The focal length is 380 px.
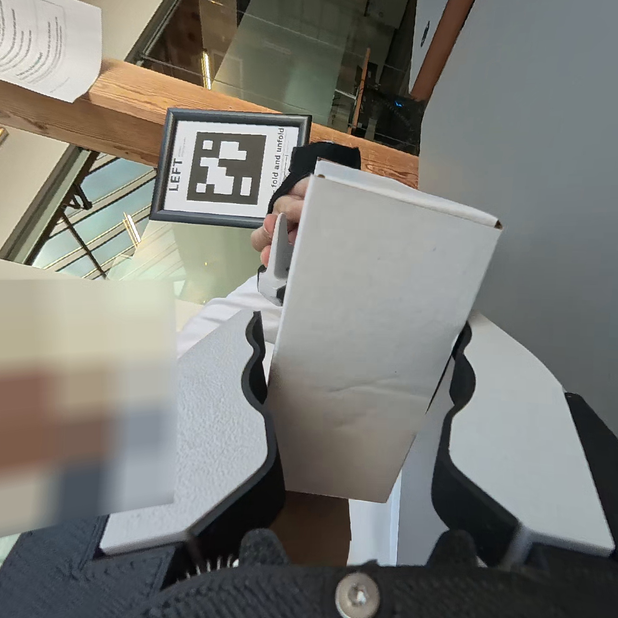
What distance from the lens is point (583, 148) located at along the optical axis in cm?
20.6

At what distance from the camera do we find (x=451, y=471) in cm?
6.6

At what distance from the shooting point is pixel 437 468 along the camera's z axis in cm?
7.1

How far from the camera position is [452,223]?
9.7 centimetres

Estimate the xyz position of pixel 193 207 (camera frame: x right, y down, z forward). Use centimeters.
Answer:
(-22.2, -20.3, 83.4)

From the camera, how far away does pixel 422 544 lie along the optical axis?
0.921ft

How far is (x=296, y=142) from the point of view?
2.661 ft

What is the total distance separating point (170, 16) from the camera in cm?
354.5

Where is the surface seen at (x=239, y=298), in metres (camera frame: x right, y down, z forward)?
(-0.102, -0.014, 0.638)

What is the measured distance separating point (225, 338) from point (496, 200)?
0.904ft

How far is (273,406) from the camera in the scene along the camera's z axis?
12.2cm

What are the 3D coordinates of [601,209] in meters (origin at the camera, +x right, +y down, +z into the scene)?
(0.153, -0.051, 0.180)

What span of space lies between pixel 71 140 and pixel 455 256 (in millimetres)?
1317

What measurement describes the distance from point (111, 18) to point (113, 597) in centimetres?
408.1

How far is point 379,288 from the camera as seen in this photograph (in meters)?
0.105

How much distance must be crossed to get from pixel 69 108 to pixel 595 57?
1.184 meters
